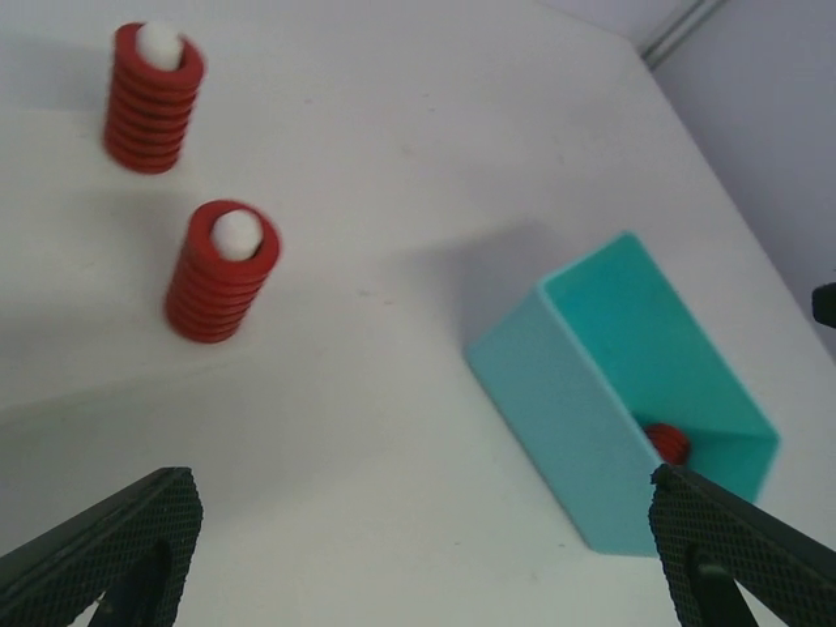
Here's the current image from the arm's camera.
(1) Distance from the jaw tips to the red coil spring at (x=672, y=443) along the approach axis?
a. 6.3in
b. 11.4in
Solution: a. 6.3in
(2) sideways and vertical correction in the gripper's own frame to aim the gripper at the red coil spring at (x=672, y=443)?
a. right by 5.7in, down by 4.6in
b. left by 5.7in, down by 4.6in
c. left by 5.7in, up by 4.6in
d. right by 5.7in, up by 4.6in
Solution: a. right by 5.7in, down by 4.6in
